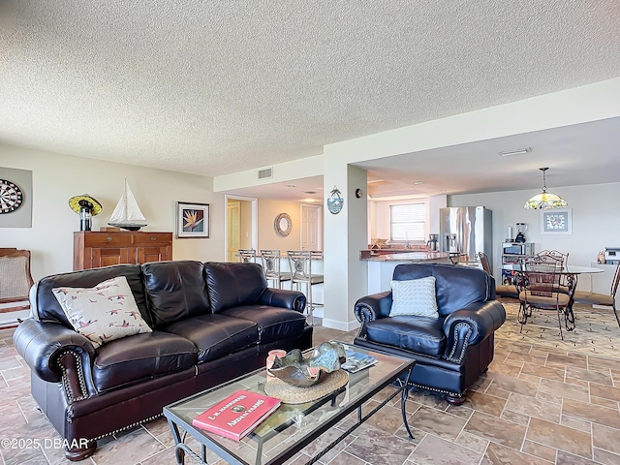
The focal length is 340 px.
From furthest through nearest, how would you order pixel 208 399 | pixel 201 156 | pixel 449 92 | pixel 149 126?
pixel 201 156 → pixel 149 126 → pixel 449 92 → pixel 208 399

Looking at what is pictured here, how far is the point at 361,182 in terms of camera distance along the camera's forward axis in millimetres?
4680

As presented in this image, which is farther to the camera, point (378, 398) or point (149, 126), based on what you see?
point (149, 126)

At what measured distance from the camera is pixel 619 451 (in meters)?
1.85

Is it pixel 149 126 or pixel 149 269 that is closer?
pixel 149 269

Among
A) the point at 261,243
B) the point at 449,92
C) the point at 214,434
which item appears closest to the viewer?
the point at 214,434

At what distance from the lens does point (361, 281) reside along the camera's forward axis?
4.63 metres

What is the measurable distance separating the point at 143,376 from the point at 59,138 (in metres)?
3.65

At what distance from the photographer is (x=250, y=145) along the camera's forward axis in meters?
4.59

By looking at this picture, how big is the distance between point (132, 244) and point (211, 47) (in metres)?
3.83

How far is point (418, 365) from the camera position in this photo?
2.50 meters

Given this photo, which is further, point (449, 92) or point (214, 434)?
point (449, 92)

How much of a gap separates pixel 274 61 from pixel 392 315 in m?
2.28

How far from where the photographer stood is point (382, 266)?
4.55 meters

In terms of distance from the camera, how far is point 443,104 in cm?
313

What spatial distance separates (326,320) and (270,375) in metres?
2.89

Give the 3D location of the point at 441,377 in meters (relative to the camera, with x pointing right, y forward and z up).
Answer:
(0.94, 2.39, -1.03)

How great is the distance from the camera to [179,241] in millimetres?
6430

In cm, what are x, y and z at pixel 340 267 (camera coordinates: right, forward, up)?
(40, 445, -47)

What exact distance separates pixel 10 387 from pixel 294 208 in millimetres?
6692

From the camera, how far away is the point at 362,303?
3.01m

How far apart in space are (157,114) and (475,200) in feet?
22.3

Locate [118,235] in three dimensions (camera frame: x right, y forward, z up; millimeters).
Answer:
(-2827, 4957, -50)
